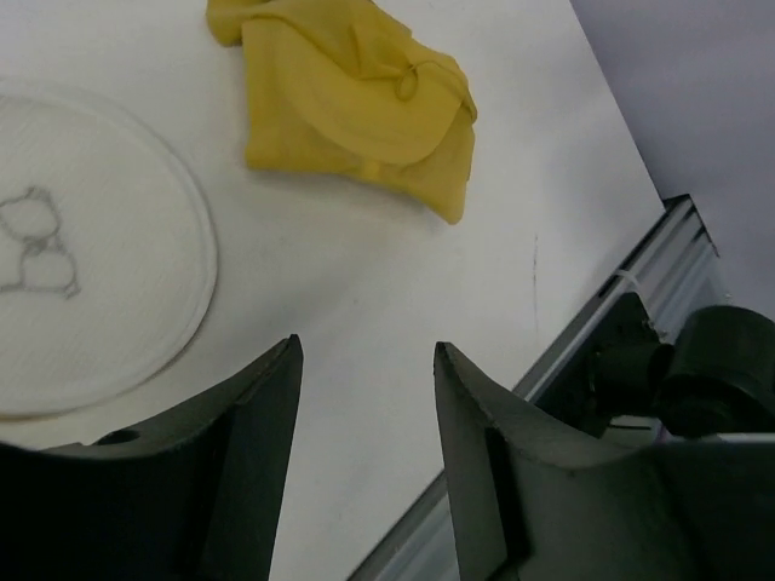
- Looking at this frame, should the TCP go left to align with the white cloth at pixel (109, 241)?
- Yes.
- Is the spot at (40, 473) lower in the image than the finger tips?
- Yes.
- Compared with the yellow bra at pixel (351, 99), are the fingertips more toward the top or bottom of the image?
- Bottom.
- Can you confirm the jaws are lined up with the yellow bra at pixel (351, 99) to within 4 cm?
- Yes.
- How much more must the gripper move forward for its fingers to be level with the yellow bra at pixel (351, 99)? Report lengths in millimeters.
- 199 mm.
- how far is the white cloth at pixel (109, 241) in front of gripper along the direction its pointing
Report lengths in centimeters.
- 9.1 cm.
